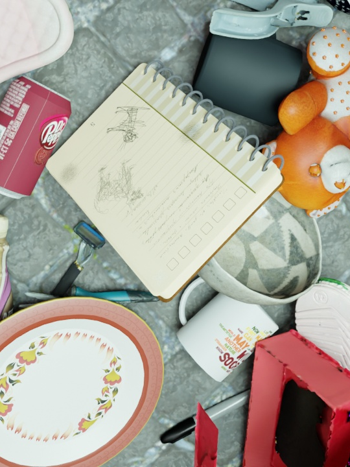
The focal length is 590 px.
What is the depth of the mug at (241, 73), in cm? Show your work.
Edge pixels: (203, 46), (301, 82)
True size ≈ 11.1 cm
Size in pixels = sqrt((301 - 203)^2 + (82 - 46)^2) = 104 px
Depth = focal length * true size / size in pixels = 590 * 11.1 / 104 = 63.0 cm
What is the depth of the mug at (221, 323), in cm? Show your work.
Edge pixels: (186, 288), (249, 356)
True size ≈ 10.6 cm
Size in pixels = sqrt((249 - 186)^2 + (356 - 288)^2) = 93 px
Depth = focal length * true size / size in pixels = 590 * 10.6 / 93 = 67.2 cm
